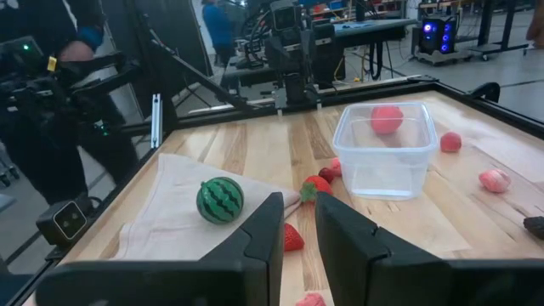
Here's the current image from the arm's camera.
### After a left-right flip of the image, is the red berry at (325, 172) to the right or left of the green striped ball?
left

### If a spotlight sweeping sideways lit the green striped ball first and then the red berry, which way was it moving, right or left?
right

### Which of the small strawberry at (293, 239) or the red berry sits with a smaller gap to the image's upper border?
the red berry

